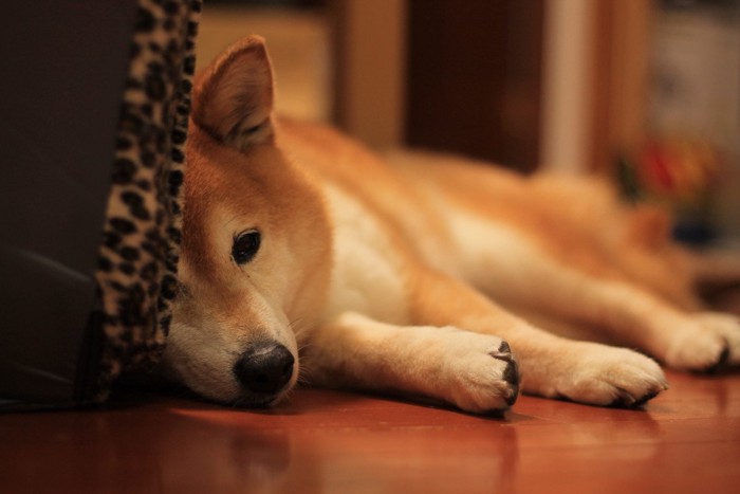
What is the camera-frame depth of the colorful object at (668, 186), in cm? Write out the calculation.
Edges: (680, 137), (680, 241)
True size parallel to the image plane ~ 11.4 cm
Apparent size = 241 - 137 = 104 px
Focal length ~ 1520 px
Depth = focal length * true size / apparent size = 1520 * 11.4 / 104 = 166.6 cm
